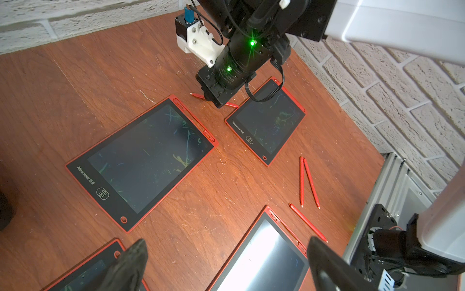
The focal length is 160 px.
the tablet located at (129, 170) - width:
14.2 cm
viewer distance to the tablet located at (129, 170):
28.5 cm
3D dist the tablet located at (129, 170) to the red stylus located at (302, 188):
36.1 cm
